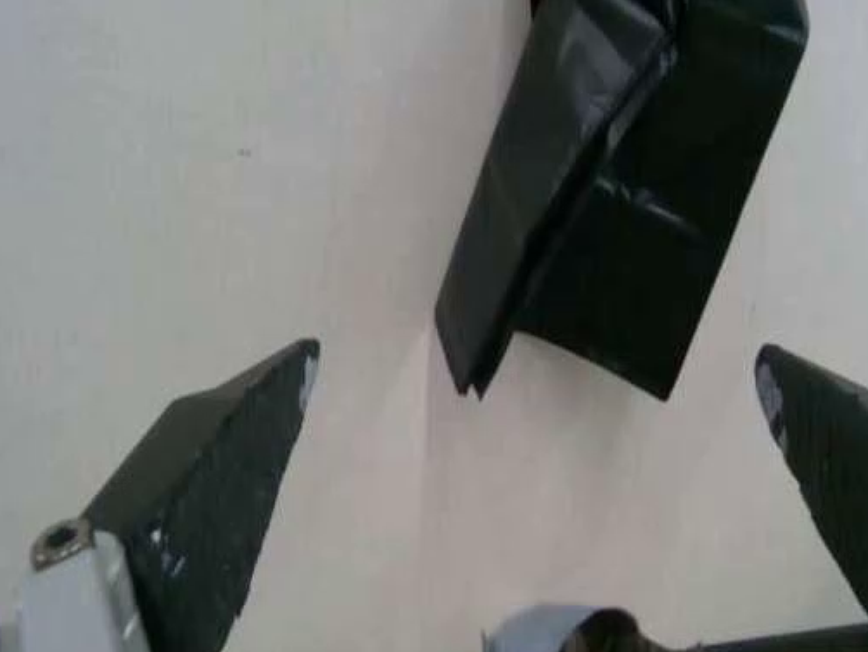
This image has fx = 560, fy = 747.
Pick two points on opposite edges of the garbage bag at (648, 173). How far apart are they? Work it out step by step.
Actual span ≈ 20.8 cm
Edge pixels: (495, 133), (744, 199)
Span in pixels = √((744 - 495)² + (199 - 133)²) = 258 px
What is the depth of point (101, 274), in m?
0.400
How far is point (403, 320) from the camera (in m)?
0.485
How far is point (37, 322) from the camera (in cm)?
40.0
